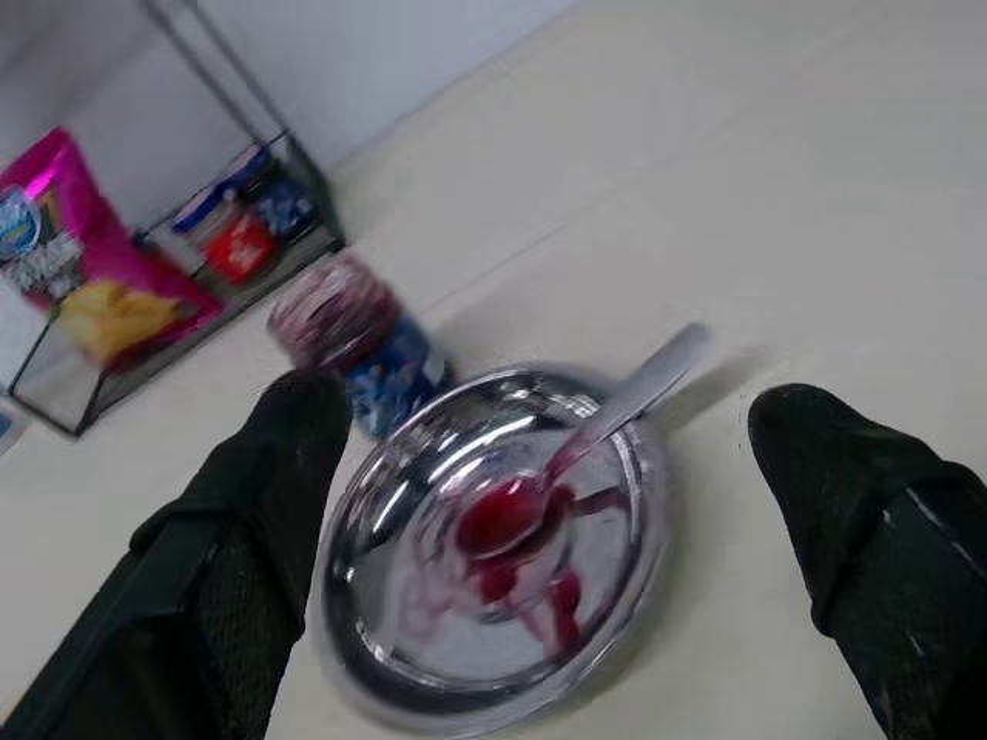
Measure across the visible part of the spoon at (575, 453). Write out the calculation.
True size: about 12.9 cm
Edges: (463, 552), (708, 338)
Apparent size = sqrt((708 - 463)^2 + (552 - 338)^2) = 325 px
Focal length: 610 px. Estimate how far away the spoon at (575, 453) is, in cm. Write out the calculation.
Depth = focal length * true size / apparent size = 610 * 12.9 / 325 = 24.2 cm
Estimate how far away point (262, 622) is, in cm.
7.1
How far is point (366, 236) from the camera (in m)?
0.514
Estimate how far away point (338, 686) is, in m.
0.209
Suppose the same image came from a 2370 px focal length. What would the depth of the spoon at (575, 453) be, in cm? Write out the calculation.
Depth = focal length * true size / apparent size = 2370 * 12.9 / 325 = 94.1 cm
